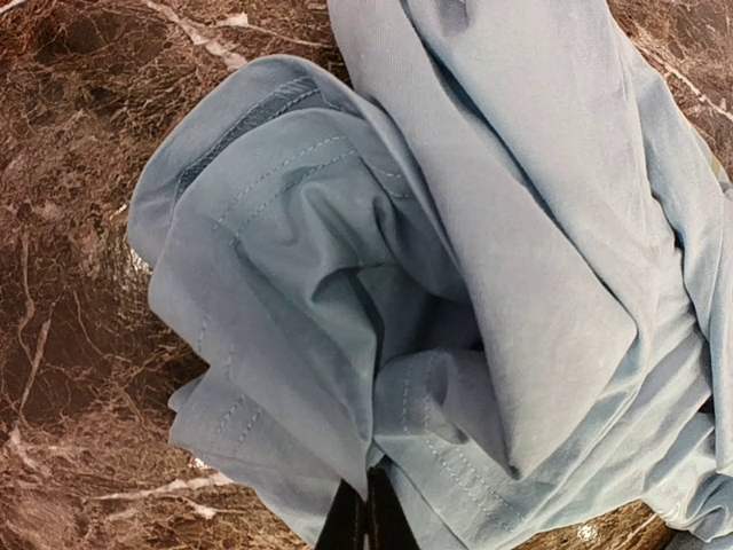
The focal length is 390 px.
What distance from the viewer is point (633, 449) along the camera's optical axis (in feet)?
0.426

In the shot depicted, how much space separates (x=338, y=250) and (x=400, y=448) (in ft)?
0.187

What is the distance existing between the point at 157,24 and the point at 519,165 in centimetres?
13.8

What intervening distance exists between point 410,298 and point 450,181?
0.133ft

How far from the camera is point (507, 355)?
0.243ft

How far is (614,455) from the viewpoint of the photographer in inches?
5.05

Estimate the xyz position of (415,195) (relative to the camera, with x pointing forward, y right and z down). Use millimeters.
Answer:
(97, 15, -20)

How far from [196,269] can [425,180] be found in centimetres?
6.4

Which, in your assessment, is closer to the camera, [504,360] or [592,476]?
[504,360]

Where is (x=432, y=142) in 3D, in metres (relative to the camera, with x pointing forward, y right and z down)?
(0.086, 0.017, -0.031)

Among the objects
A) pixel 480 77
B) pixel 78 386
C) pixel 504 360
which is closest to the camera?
pixel 504 360

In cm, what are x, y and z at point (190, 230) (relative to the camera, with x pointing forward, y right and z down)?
(10.2, -4.6, -1.3)

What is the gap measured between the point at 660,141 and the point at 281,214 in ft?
0.530

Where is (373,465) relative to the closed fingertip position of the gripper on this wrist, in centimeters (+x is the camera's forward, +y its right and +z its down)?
(0.5, 0.2, -0.3)

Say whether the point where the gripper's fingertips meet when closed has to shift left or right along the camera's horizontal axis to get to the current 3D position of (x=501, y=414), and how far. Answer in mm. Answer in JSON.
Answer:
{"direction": "right", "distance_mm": 27}

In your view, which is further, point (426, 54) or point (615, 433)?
point (615, 433)

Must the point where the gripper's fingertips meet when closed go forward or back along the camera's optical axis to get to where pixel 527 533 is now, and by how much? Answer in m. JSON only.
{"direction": "forward", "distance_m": 0.026}

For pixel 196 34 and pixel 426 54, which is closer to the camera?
pixel 426 54

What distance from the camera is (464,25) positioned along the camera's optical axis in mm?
95

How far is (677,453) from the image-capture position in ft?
0.436

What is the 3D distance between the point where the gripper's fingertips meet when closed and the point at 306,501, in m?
0.023

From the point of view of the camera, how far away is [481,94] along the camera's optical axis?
3.71 inches

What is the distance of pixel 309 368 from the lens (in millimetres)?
96

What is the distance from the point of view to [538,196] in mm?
93

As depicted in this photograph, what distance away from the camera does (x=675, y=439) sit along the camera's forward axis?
0.440 ft

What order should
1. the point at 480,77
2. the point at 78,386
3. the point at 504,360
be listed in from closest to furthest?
the point at 504,360, the point at 480,77, the point at 78,386
